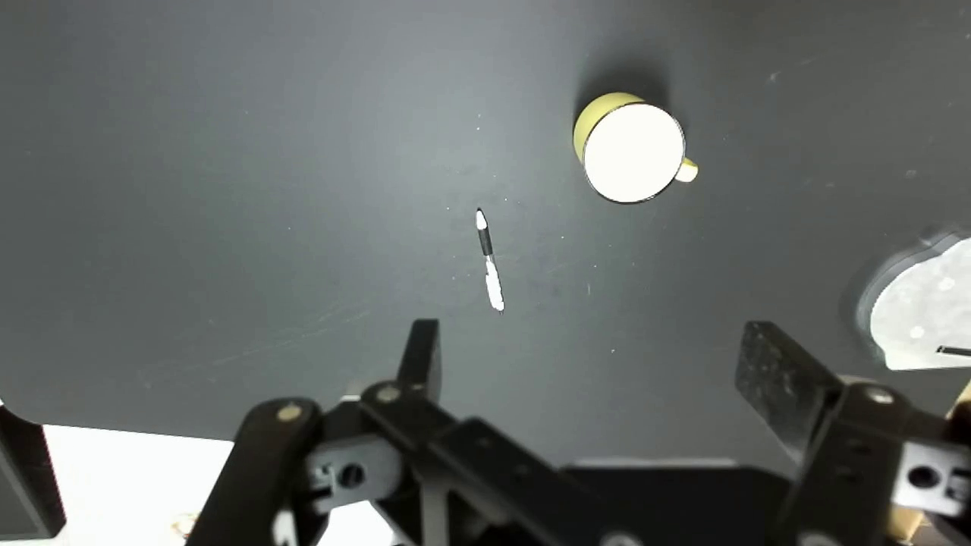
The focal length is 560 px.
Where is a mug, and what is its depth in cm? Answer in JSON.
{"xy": [628, 135], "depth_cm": 51.0}
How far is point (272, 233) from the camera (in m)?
0.634
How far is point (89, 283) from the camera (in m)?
0.656
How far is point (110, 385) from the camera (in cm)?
72.8
